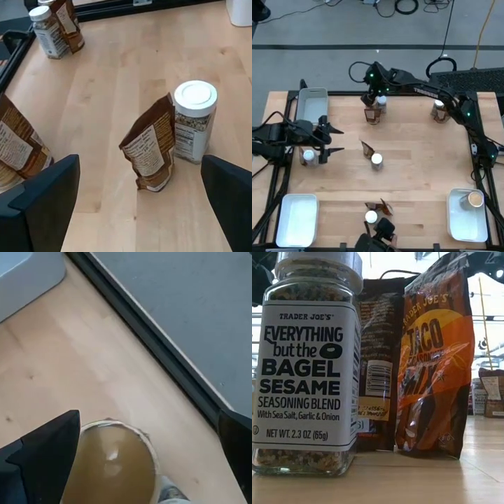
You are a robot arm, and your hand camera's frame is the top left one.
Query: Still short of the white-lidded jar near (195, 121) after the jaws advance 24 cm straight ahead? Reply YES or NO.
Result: NO
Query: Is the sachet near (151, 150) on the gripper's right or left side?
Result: right
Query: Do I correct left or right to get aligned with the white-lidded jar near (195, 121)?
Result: right
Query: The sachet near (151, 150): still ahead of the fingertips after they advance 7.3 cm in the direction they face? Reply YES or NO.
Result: YES
